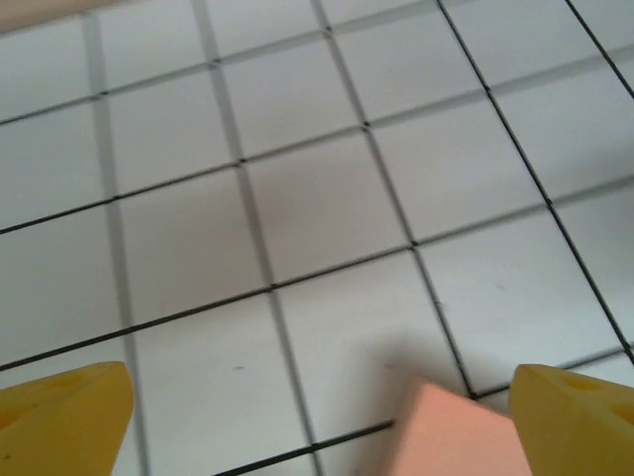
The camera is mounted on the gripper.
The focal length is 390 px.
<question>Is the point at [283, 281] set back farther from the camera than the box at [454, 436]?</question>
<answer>Yes</answer>
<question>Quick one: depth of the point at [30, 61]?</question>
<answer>34.3 centimeters</answer>
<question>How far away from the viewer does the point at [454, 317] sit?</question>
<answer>24.9 centimeters</answer>
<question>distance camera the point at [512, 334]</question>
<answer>24.3 centimeters</answer>
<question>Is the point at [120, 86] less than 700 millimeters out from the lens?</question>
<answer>Yes</answer>
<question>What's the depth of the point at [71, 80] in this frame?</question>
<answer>33.3 centimeters</answer>
